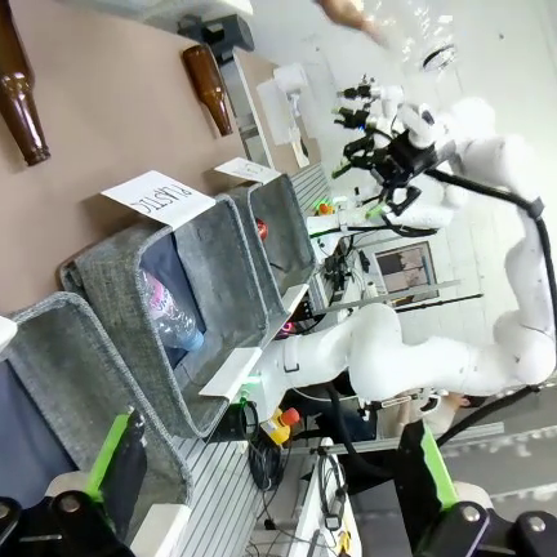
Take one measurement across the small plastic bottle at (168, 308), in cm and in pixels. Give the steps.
Physical size ≈ 11.7 cm
Edges: (153, 276), (188, 351)
Size in pixels = √((188 − 153)² + (351 − 276)²) = 83 px
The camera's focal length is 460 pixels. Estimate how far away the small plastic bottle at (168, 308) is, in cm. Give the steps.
Distance from the camera = focal length × physical size / size in pixels = 460 × 11.7 / 83 = 64.8 cm
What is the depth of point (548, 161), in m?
2.744
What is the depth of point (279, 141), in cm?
186.8
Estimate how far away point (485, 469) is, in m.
3.065
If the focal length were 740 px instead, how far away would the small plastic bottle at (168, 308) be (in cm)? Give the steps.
Distance from the camera = focal length × physical size / size in pixels = 740 × 11.7 / 83 = 104.3 cm
